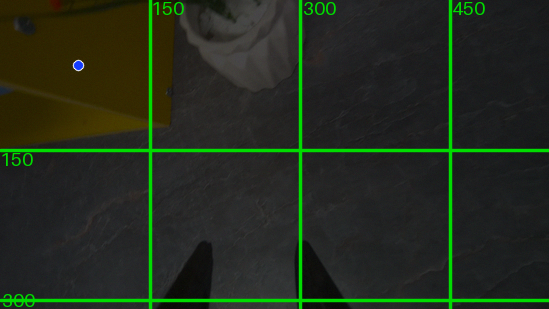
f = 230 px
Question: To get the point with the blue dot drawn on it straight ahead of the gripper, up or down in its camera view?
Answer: up

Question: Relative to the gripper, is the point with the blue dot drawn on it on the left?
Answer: yes

